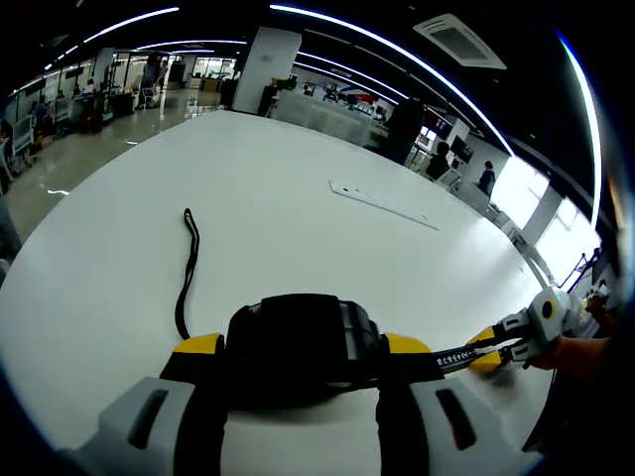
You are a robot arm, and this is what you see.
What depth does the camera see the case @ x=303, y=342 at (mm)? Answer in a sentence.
From the viewpoint of this photo, the case @ x=303, y=342 is 77 mm away.
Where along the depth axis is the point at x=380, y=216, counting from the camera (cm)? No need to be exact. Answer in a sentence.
Relative to the camera, the point at x=380, y=216 sits at a depth of 38 cm.
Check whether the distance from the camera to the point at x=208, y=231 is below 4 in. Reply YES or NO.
NO
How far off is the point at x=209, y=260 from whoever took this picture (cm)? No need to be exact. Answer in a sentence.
The camera sees the point at x=209, y=260 at a depth of 18 cm.
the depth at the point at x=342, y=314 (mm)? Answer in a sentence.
The depth of the point at x=342, y=314 is 88 mm.
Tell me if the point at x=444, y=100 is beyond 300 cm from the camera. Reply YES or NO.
YES
